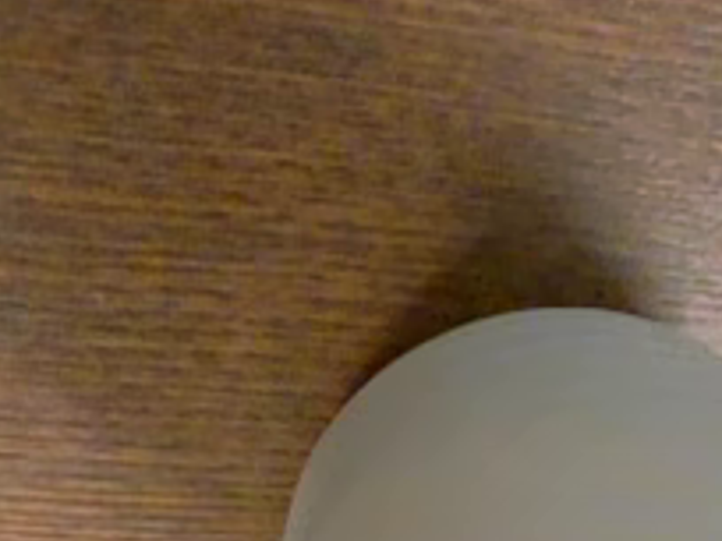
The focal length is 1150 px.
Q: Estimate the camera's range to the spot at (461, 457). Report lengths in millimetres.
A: It's 101 mm away.
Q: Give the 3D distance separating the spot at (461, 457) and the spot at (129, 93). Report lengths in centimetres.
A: 5.1 cm
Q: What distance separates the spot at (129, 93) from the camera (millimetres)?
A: Maybe 119 mm.
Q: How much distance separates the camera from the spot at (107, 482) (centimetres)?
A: 13.0 cm.
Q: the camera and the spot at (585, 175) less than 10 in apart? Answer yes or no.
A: yes
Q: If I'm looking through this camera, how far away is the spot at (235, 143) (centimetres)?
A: 12.2 cm or so.
